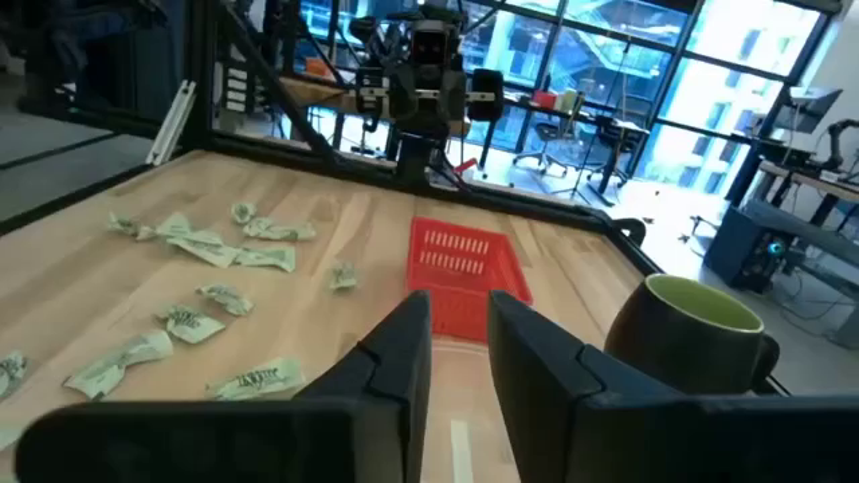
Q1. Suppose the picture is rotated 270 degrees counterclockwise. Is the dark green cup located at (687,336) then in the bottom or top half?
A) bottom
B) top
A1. A)

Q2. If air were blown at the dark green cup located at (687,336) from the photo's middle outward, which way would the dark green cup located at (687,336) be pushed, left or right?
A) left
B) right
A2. B)

